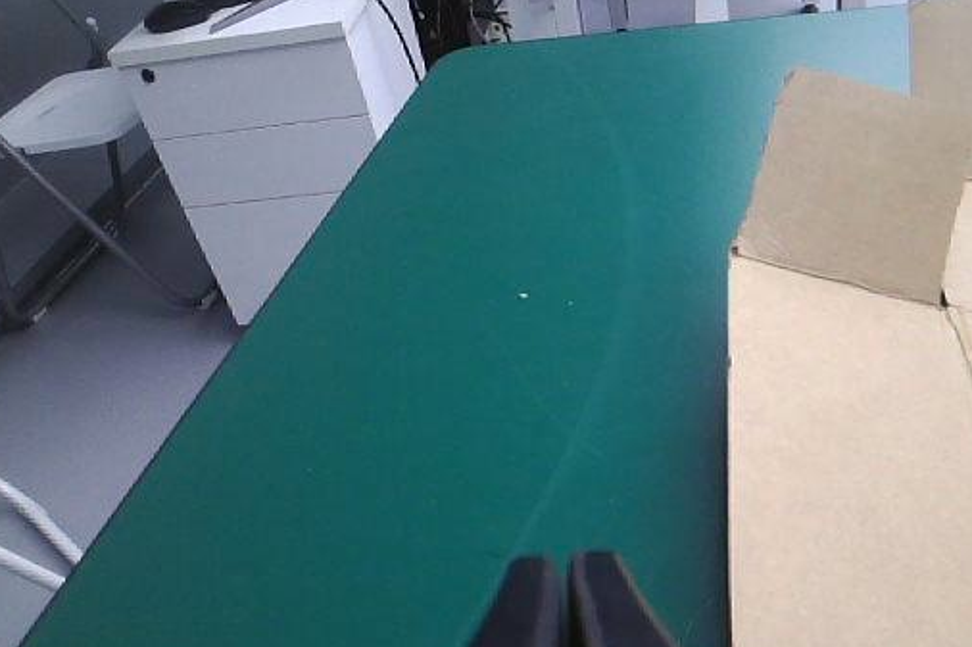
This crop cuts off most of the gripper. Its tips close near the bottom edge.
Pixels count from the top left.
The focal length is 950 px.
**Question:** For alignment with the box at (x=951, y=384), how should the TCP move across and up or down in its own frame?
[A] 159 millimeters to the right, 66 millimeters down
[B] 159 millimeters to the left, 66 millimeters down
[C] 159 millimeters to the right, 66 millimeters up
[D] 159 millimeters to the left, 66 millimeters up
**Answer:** A

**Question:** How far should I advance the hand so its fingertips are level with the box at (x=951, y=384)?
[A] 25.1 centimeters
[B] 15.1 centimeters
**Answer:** A

